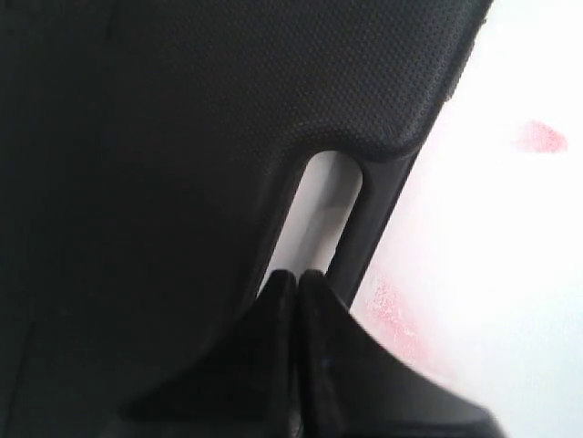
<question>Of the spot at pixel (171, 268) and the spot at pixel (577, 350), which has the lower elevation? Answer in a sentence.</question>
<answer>It's the spot at pixel (577, 350).</answer>
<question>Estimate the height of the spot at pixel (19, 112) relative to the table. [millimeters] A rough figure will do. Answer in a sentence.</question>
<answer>Its height is 56mm.</answer>
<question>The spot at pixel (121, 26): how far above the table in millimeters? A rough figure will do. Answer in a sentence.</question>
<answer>Its height is 56mm.</answer>
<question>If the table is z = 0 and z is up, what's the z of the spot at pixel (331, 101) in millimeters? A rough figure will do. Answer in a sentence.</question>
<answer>Its height is 56mm.</answer>
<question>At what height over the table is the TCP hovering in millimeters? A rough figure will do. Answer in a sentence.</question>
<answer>The drop is 97mm.</answer>
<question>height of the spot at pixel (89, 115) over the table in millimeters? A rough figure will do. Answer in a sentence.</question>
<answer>Its height is 56mm.</answer>
